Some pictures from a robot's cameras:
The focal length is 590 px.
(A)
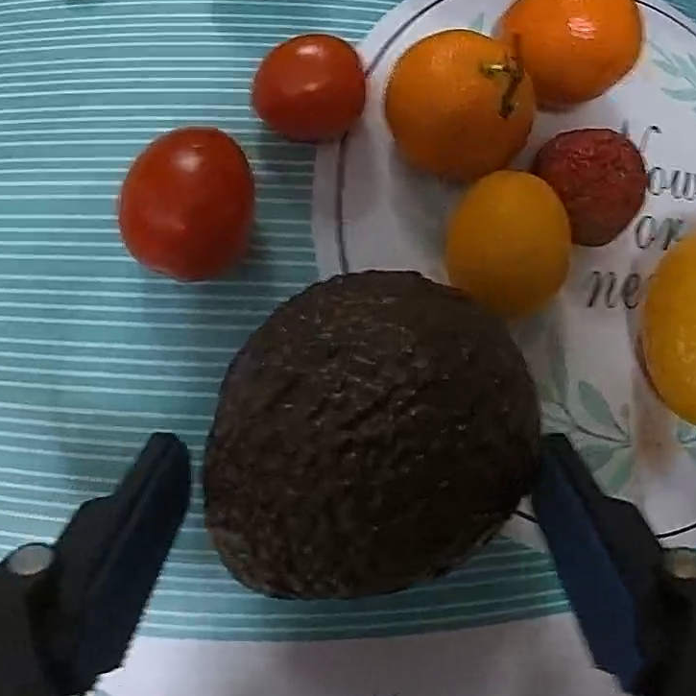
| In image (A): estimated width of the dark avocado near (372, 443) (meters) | 0.059 |
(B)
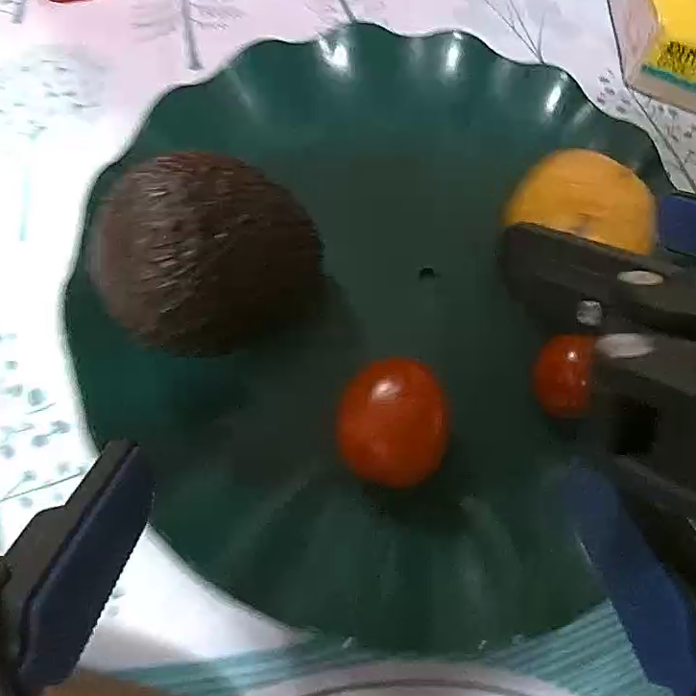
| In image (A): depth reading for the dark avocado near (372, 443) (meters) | 0.085 |
